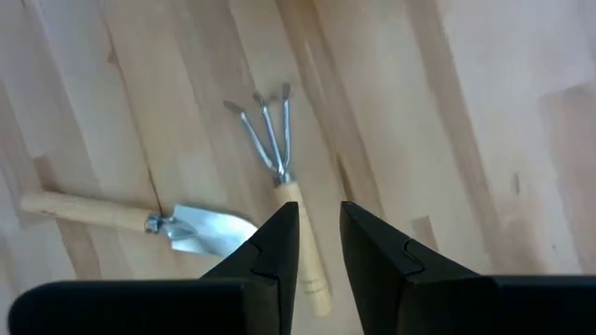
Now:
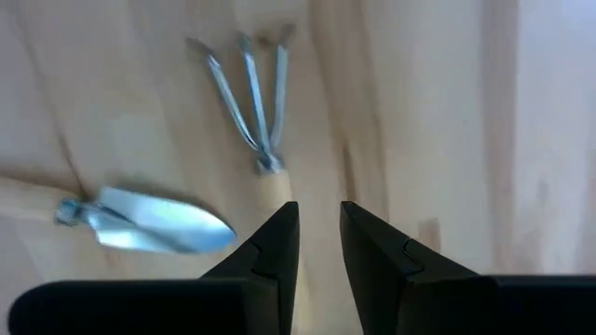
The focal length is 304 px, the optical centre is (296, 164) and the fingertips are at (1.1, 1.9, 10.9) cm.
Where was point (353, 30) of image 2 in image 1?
[332, 82]
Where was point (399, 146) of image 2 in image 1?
[384, 162]
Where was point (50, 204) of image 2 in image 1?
[142, 219]
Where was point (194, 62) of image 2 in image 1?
[230, 117]
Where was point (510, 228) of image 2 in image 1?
[495, 218]
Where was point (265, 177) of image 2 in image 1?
[281, 188]
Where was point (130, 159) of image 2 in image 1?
[192, 184]
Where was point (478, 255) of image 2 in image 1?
[470, 244]
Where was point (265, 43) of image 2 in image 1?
[275, 99]
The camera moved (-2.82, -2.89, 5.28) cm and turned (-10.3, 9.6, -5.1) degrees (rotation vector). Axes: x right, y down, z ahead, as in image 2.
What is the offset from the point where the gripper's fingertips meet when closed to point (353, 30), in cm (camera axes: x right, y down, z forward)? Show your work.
In image 1: (332, 82)
Lens distortion: small
With the camera's turn undone = (332, 82) rotated by (10.3, -9.6, 5.1) degrees = (292, 22)
Disparity in x = 292 - 353 = -61 px
Pixels from centre = 292 - 296 = -4 px
Depth = (focal length × move right - pixels from centre × move ahead) / disparity = (304 × (-2.82) - (-4) × 5.28) / (-61) = (-857.28 - (-21.12)) / (-61) = -836.16 / (-61) = 13.7 cm
Right of the camera = (x - centre x) × depth / focal length = (353 - 296) × 13.7 / 304 = 2.6 cm
Down from the camera = (y - centre y) × depth / focal length = (30 - 164) × 13.7 / 304 = -6.0 cm
From the fingertips = (right, down, depth) - fingertips = (2.6, -6.0, 13.7) - (1.1, 1.9, 10.9) = (1.5, -7.9, 2.8) cm
Between the fingers? no
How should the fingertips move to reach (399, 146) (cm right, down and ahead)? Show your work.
In image 1: (384, 162)
Lens distortion: small
With the camera's turn undone = (384, 162) rotated by (10.3, -9.6, 5.1) degrees = (334, 113)
Disparity in x = 334 - 399 = -65 px
Pixels from centre = 334 - 296 = 38 px
Depth = (focal length × move right - pixels from centre × move ahead) / disparity = (304 × (-2.82) - 38 × 5.28) / (-65) = (-857.28 - 200.64) / (-65) = -1057.92 / (-65) = 16.3 cm
Right of the camera = (x - centre x) × depth / focal length = (399 - 296) × 16.3 / 304 = 5.5 cm
Down from the camera = (y - centre y) × depth / focal length = (146 - 164) × 16.3 / 304 = -1.0 cm
From the fingertips = (right, down, depth) - fingertips = (5.5, -1.0, 16.3) - (1.1, 1.9, 10.9) = (4.4, -2.9, 5.4) cm
Between the fingers? no
